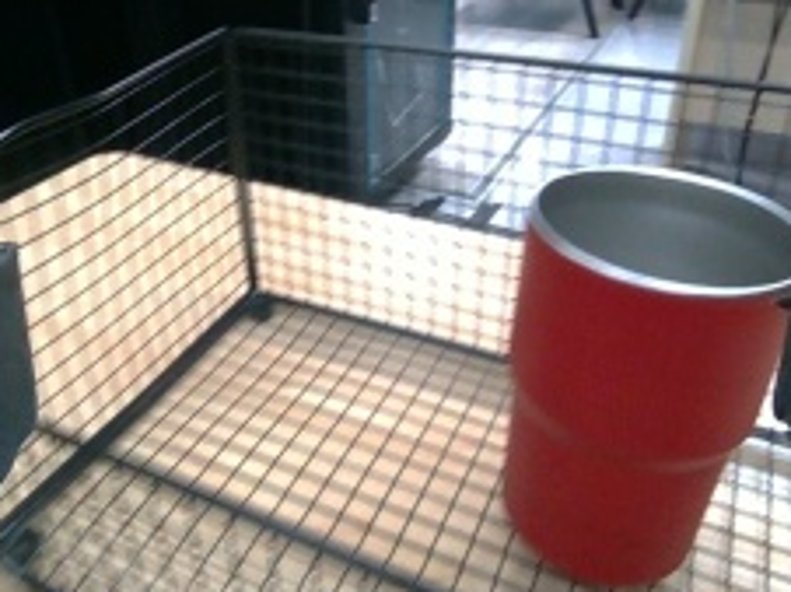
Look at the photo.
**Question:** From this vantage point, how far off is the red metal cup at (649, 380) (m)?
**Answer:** approximately 0.21 meters

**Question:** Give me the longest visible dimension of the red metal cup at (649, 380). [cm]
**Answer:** approximately 15 centimeters

